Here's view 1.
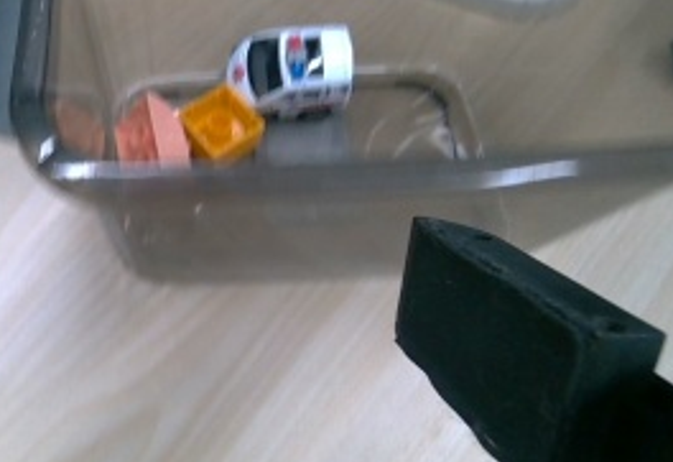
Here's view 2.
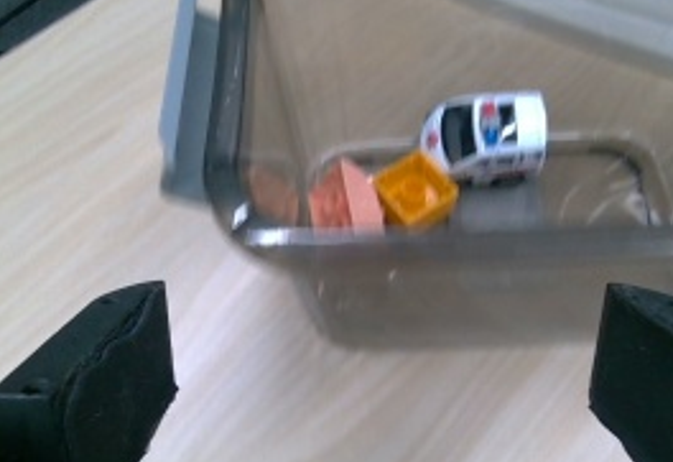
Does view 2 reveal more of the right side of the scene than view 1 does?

no

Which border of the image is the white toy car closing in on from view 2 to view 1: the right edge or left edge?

left edge

